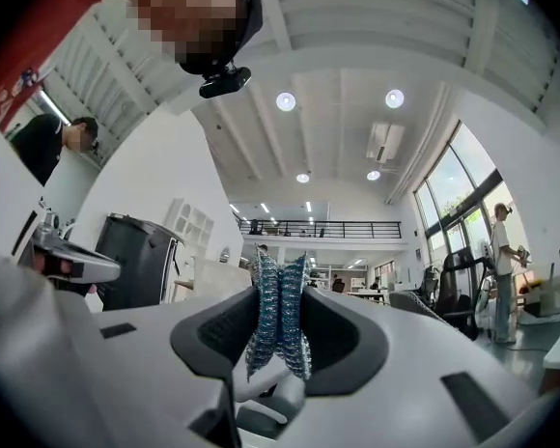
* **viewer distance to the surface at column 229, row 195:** 620.6 cm
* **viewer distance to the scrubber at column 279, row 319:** 8.7 cm
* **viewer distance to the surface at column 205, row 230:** 285.4 cm
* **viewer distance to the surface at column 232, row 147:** 461.9 cm
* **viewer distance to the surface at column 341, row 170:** 478.4 cm
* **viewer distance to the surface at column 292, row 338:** 8.3 cm
